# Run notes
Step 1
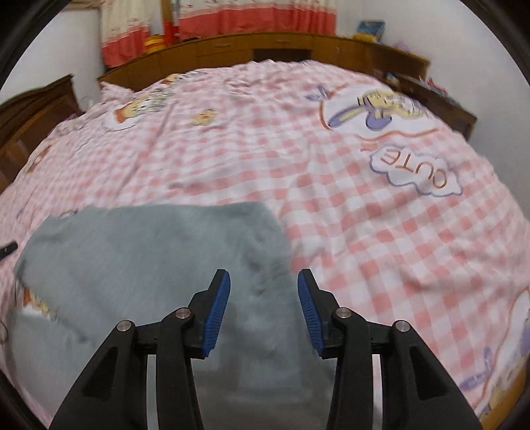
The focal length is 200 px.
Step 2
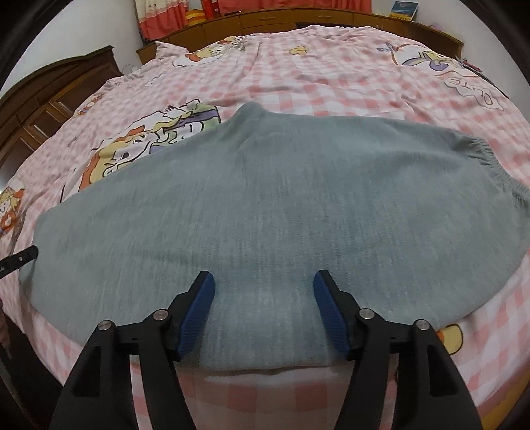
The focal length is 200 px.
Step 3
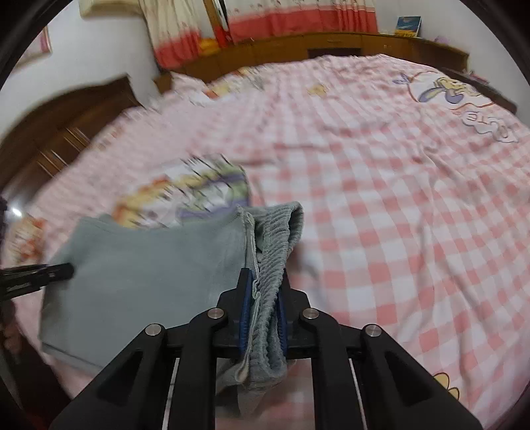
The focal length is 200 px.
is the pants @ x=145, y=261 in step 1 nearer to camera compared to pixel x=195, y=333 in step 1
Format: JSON {"value": false}
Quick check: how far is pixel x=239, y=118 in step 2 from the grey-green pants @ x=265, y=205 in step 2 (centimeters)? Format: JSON {"value_cm": 11}
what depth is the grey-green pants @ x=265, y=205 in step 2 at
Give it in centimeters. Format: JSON {"value_cm": 13}
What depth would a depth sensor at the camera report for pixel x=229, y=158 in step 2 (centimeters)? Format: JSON {"value_cm": 16}
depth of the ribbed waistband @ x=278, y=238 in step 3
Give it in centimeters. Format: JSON {"value_cm": 14}
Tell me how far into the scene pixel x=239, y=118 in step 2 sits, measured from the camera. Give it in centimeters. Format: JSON {"value_cm": 18}
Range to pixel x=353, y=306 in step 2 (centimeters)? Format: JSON {"value_cm": 8}
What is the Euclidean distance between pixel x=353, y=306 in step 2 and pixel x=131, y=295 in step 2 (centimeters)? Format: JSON {"value_cm": 13}
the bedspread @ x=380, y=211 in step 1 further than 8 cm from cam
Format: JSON {"value": true}
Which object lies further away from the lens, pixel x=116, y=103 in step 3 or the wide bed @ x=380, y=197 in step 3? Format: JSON {"value": "pixel x=116, y=103 in step 3"}
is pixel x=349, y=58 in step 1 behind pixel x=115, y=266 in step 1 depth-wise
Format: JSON {"value": true}
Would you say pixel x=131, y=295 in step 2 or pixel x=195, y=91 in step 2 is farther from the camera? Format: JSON {"value": "pixel x=195, y=91 in step 2"}
